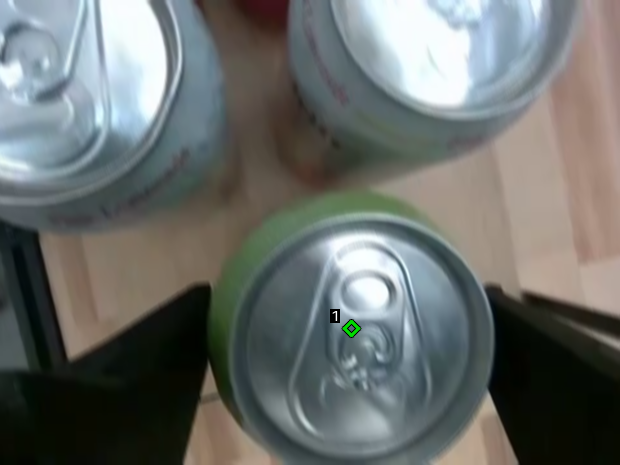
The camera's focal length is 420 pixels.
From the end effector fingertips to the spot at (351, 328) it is 30 mm.
